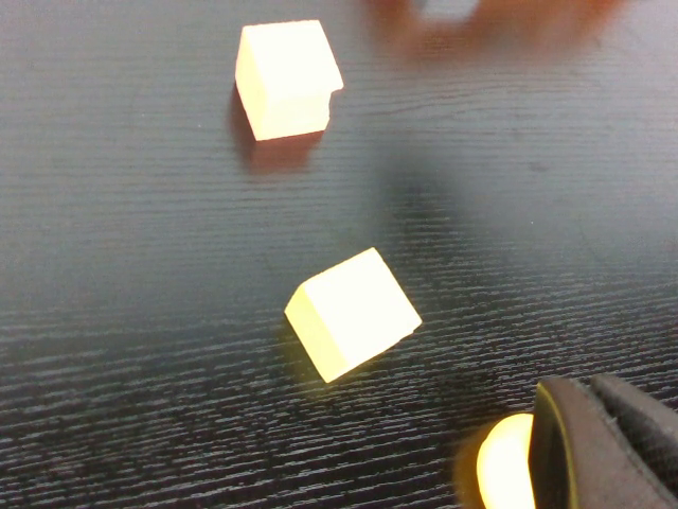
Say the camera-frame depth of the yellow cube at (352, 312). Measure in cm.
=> The yellow cube at (352, 312) sits about 24.6 cm away.
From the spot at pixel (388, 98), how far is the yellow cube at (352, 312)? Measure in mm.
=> It's about 147 mm.
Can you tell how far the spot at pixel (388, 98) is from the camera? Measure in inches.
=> Estimated at 13.5 in.
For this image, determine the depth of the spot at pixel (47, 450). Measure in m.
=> About 0.234 m.
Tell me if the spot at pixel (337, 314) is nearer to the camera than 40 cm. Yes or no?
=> Yes.
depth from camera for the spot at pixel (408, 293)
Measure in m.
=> Maybe 0.299 m.
